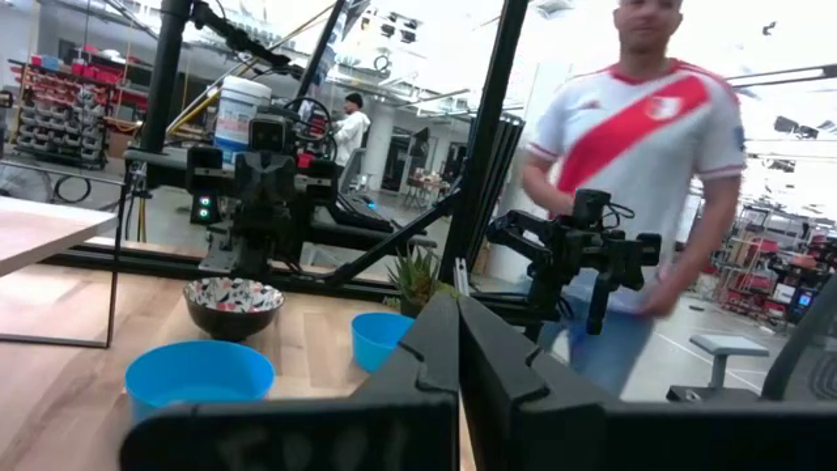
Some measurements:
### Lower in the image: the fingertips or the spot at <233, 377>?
the spot at <233, 377>

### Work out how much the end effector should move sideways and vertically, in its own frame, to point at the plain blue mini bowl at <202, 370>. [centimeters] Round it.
22 cm to the left; 20 cm down

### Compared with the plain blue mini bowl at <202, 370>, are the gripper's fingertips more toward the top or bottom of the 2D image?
top

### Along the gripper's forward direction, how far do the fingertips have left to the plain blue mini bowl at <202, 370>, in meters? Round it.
about 0.24 m

